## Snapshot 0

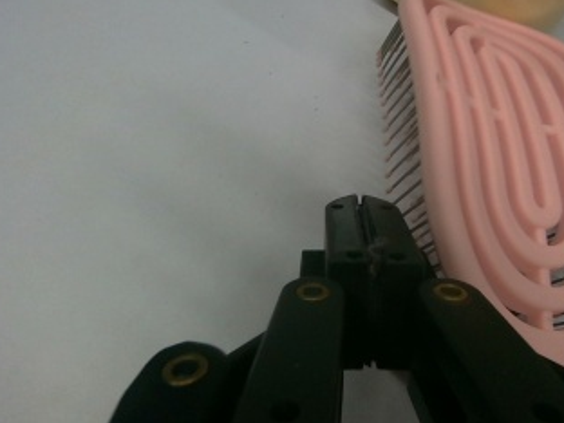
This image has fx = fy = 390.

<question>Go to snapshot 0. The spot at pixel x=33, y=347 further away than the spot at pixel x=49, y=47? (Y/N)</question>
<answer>N</answer>
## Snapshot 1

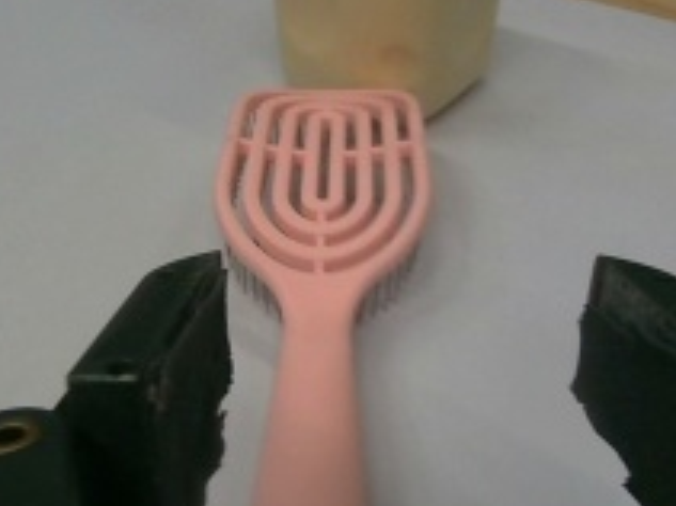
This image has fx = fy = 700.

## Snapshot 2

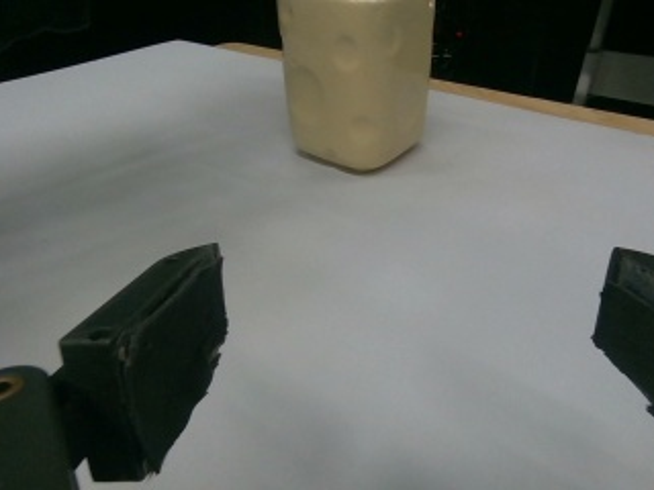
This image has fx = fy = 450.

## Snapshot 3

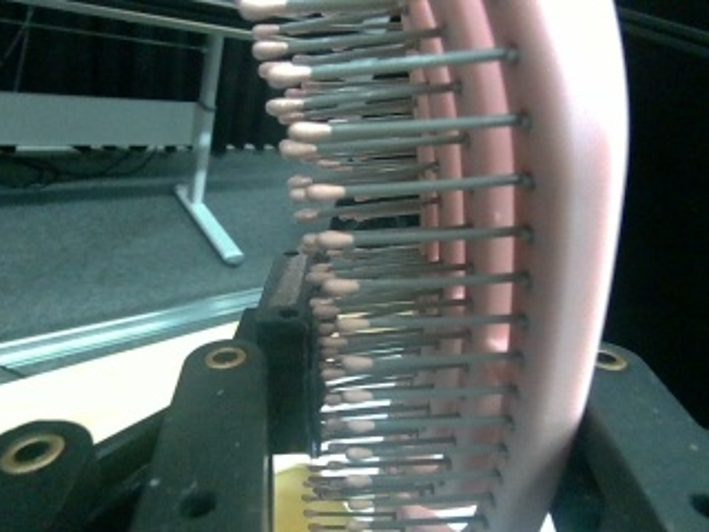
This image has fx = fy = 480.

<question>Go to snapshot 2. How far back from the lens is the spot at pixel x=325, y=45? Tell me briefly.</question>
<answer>Its depth is about 26.5 cm.</answer>
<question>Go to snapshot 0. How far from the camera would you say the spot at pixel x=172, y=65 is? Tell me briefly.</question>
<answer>Around 15.2 cm.</answer>
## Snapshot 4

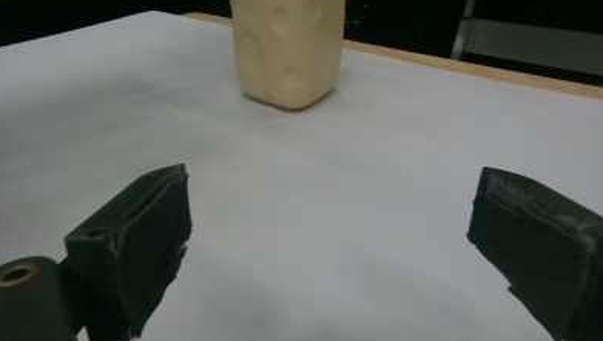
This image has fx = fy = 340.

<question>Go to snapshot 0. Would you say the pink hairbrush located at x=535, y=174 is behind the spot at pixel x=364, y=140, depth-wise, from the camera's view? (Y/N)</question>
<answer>N</answer>
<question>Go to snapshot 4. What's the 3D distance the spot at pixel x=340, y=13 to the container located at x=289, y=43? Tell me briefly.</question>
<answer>Roughly 6.2 cm in a straight line.</answer>
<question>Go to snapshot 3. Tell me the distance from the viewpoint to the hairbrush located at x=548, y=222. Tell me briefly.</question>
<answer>The hairbrush located at x=548, y=222 sits about 5.8 cm away.</answer>
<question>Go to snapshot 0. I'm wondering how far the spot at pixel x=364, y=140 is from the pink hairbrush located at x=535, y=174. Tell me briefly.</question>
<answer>Best guess: 5.8 cm.</answer>
